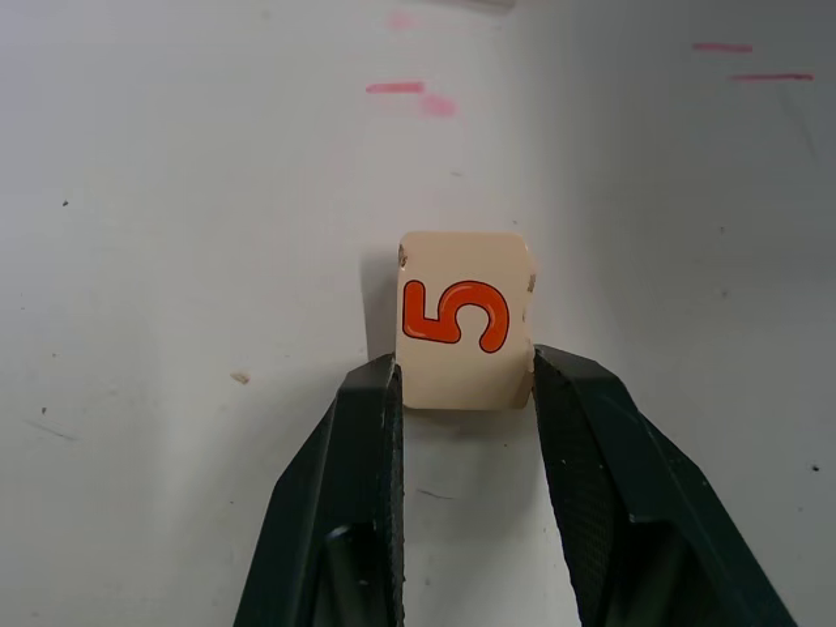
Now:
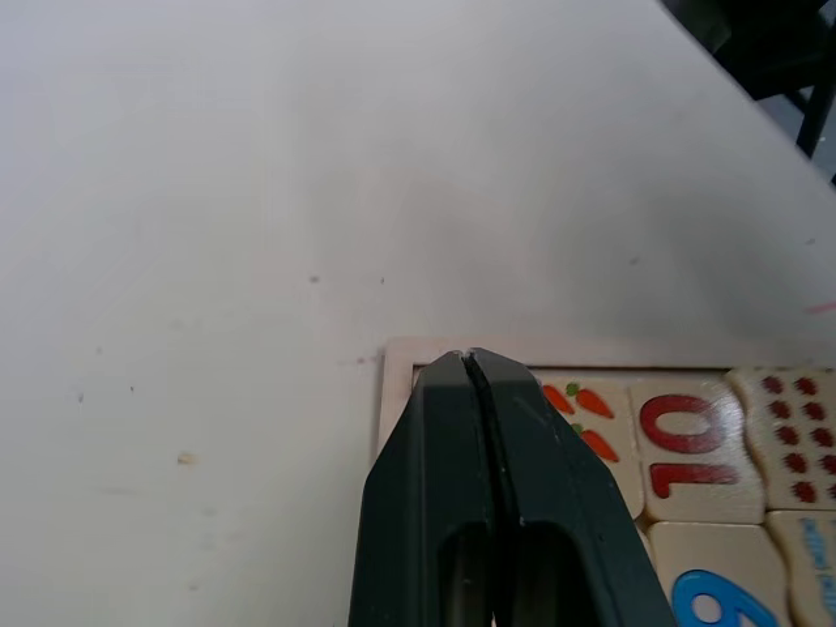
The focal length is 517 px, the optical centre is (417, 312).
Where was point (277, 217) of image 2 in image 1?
out of view
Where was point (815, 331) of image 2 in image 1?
out of view
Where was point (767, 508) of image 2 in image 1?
out of view
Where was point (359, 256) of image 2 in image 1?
out of view
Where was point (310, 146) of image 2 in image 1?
out of view
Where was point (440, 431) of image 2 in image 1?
on the gripper
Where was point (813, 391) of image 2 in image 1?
out of view
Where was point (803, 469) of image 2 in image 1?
out of view
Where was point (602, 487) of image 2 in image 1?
on the gripper
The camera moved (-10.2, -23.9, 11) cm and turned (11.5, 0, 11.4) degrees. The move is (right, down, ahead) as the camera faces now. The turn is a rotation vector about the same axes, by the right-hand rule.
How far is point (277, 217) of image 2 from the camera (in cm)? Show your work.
In image 1: out of view, so can't triangulate
Estimated depth ≈ 17.4 cm
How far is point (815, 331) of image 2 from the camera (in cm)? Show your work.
In image 1: out of view, so can't triangulate
Estimated depth ≈ 14.6 cm
